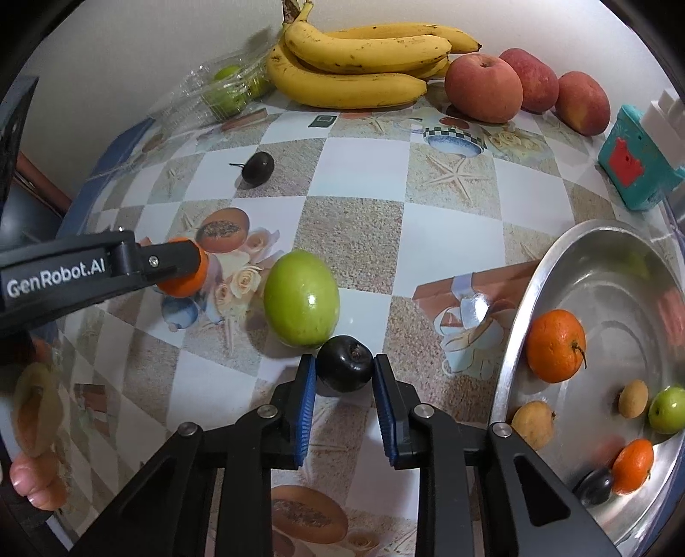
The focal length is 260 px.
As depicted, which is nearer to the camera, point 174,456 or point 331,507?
point 174,456

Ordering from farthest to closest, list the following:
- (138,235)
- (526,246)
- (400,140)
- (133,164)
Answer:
(133,164), (138,235), (400,140), (526,246)

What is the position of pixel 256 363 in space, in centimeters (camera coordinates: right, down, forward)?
(-4.9, 4.0, 14.2)

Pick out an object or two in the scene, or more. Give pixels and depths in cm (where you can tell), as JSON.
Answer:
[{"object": "dark plum", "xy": [344, 363], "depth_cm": 10.9}, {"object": "teal toy", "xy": [633, 162]}, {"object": "green mango-like fruit", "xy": [301, 297], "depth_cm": 11.4}, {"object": "steel bowl", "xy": [517, 327], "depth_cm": 9.3}]

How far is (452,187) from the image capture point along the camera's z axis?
152 mm

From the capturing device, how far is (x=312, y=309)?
0.376 ft

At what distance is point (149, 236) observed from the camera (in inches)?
7.77

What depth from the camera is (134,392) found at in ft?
0.49

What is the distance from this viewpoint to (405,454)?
6.4 centimetres

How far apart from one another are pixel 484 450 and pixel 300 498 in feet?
0.35

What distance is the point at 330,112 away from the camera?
20.0cm

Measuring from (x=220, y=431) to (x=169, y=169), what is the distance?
0.28m

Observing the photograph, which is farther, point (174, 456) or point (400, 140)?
point (400, 140)

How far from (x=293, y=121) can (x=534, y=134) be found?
0.23 m

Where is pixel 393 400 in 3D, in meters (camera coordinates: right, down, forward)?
(0.018, 0.036, 0.083)

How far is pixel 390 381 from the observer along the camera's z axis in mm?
95

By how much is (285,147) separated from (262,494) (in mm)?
224

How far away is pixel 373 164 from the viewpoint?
0.17 meters
